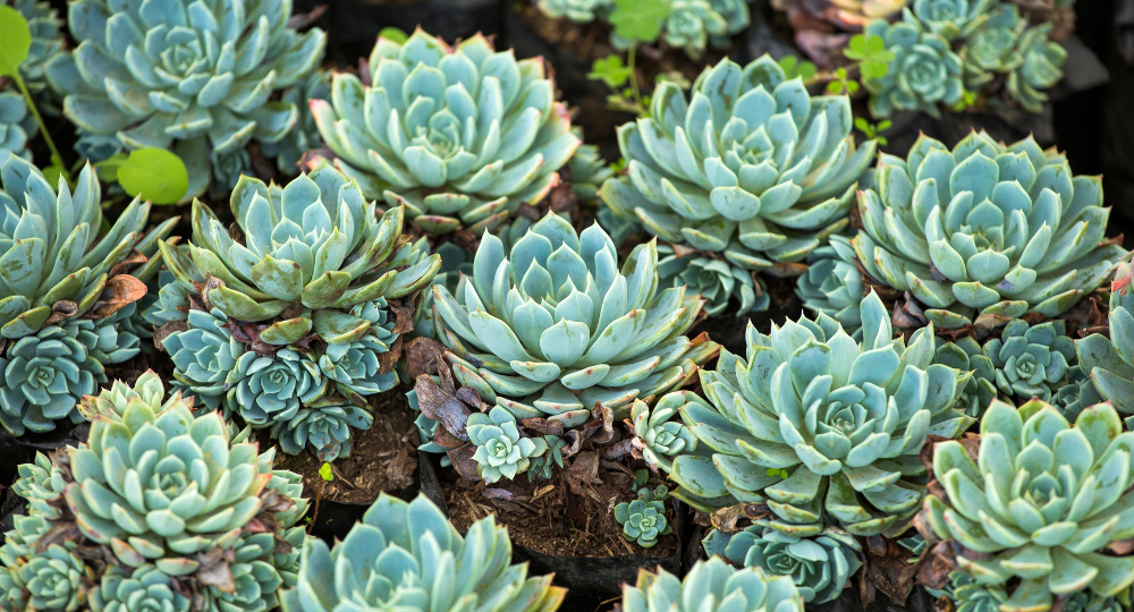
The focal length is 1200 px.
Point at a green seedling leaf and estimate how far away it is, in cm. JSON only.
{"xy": [154, 176], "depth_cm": 54.9}
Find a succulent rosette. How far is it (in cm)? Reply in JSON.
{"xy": [820, 424], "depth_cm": 44.9}
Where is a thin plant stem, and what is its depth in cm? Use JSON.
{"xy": [42, 127], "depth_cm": 57.1}
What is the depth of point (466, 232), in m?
0.547
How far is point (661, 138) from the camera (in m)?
0.562
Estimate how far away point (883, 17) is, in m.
0.654
